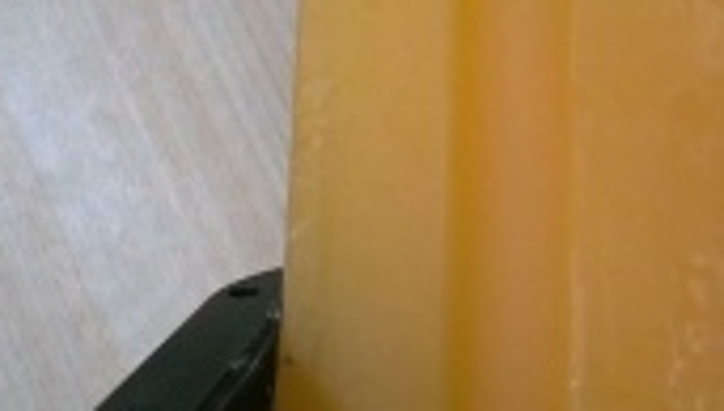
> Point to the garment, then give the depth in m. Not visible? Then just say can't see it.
can't see it
> What's the camera's distance to the point at (218, 277), in m? Number only.
0.155
> At which pixel can you see a ridged orange block, and how far away, in m? Not visible? Then just say can't see it.
(679, 315), 0.073 metres
